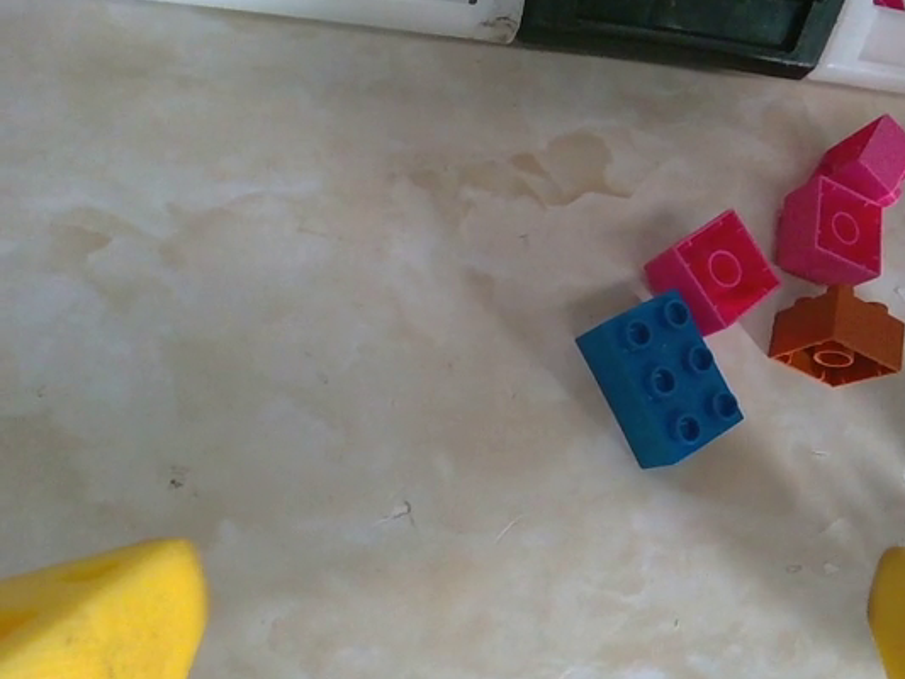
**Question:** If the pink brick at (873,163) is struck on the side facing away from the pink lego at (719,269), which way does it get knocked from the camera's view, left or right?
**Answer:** left

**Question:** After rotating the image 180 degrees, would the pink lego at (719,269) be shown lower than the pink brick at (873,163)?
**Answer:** no

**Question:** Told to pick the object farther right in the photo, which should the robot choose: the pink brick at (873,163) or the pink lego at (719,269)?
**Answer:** the pink brick

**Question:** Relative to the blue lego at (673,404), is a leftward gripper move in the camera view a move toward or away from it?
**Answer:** away from

